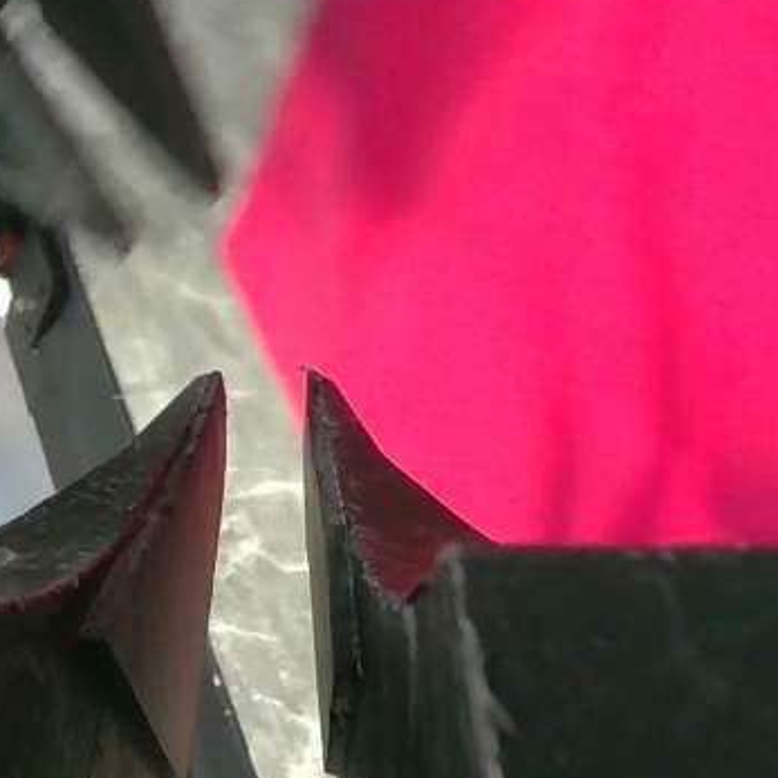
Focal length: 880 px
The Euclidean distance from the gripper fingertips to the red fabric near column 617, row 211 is 9 cm.
